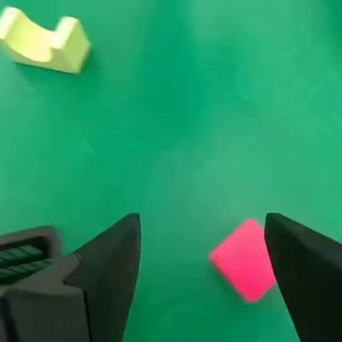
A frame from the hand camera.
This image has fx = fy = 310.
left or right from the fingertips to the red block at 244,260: right
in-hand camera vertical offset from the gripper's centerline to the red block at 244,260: 3.1 centimeters down
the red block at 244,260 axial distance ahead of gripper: 2.2 centimeters
